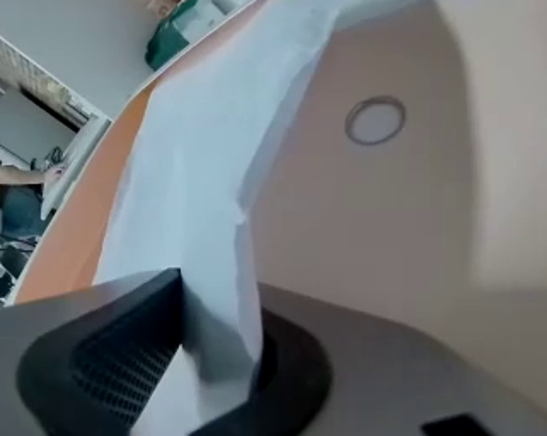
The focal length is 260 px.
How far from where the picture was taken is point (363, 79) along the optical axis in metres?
0.13

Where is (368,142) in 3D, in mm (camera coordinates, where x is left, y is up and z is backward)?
(-45, 33, -120)

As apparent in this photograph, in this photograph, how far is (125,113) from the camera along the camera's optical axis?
0.20 m

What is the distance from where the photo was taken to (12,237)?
2.648 ft

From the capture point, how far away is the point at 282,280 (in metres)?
0.12

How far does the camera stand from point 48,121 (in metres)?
1.57

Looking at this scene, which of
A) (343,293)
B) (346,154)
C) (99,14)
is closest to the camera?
(343,293)

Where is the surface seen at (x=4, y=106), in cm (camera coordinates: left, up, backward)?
(225.6, 84.4, -125.4)

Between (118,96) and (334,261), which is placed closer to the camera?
(334,261)

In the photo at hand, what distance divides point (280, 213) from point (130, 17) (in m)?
0.50

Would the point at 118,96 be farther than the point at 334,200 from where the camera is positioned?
Yes

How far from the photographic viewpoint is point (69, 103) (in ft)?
4.16

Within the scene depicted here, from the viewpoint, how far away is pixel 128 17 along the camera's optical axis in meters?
0.33

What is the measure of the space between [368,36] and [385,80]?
4.5cm

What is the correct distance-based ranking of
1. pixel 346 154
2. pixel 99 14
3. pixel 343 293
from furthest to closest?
1. pixel 99 14
2. pixel 346 154
3. pixel 343 293

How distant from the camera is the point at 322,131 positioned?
0.451 ft

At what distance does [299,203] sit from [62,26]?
481mm

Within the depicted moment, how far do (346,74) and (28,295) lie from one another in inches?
11.44

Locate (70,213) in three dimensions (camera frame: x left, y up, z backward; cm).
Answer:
(17.1, -0.5, -17.9)

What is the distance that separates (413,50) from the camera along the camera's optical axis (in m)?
0.12

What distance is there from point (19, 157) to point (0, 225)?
4.175 ft

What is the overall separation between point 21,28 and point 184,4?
0.939ft
